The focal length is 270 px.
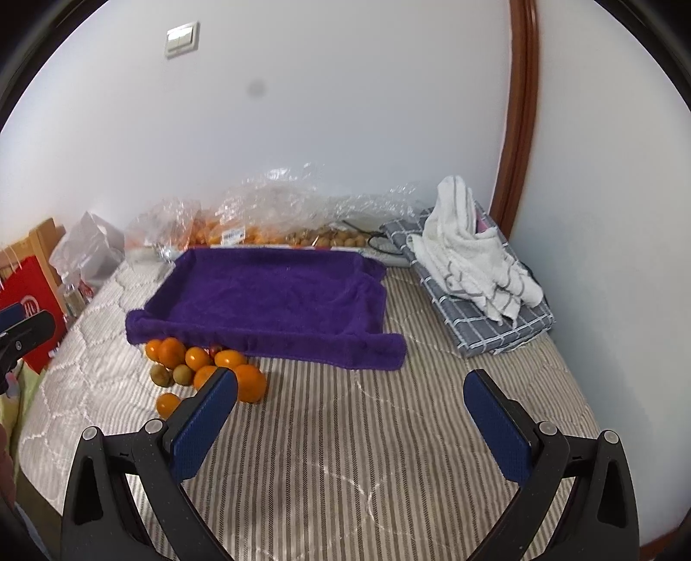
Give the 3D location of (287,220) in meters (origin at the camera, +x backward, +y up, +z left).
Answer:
(-0.516, 0.149, 0.129)

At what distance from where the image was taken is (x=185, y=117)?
0.42 metres

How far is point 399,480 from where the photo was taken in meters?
0.21

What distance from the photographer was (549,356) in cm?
33.7

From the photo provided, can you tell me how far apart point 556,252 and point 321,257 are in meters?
0.49

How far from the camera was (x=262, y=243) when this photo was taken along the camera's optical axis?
502 millimetres

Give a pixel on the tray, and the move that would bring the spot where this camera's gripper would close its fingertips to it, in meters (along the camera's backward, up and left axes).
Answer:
(268, 298), offset (-0.273, 0.029, 0.130)

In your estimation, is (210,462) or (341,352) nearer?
(210,462)

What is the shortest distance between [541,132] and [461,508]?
27.88 inches

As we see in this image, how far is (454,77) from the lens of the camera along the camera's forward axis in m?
0.42

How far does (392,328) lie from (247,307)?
21.9cm

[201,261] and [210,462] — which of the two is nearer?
[210,462]

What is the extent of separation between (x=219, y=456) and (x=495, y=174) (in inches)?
30.63

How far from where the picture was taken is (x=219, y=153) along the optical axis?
19.37 inches

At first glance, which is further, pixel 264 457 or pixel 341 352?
pixel 341 352

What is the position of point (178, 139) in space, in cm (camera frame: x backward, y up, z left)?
(-45.3, 36.5, 40.9)

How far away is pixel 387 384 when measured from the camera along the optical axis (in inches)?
11.81

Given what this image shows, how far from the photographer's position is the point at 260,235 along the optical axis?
509mm

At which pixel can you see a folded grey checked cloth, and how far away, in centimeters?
(475, 332), 33.7 centimeters
